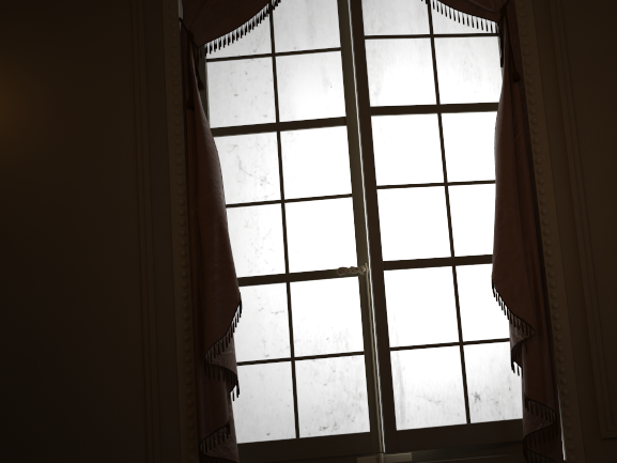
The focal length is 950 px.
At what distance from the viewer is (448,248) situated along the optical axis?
3.68 meters

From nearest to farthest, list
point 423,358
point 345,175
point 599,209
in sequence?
point 599,209, point 423,358, point 345,175

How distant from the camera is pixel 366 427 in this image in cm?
366

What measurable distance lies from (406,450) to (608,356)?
0.82 m

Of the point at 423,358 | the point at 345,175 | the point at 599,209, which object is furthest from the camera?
the point at 345,175

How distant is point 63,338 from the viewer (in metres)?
3.47

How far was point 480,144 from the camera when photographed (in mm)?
3761

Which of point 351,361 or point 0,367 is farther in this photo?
point 351,361

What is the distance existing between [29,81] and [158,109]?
47 centimetres

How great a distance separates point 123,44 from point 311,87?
754 millimetres

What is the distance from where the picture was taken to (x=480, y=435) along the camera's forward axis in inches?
139

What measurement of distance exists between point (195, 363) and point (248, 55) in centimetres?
130

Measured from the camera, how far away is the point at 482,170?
374 centimetres

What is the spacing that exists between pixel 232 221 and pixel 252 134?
0.37 meters

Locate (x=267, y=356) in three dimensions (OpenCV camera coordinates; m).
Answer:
(-0.16, 0.49, 3.75)

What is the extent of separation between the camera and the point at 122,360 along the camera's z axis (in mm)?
3489

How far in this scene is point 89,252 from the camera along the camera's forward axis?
3540 millimetres

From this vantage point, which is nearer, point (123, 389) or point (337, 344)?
point (123, 389)

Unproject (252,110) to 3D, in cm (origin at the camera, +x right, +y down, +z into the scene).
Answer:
(-22, -50, 393)

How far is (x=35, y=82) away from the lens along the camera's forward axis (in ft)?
11.9

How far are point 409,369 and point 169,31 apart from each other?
5.22 feet

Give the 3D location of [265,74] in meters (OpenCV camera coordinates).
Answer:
(-0.17, -0.65, 3.95)

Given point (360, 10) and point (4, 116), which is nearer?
point (4, 116)
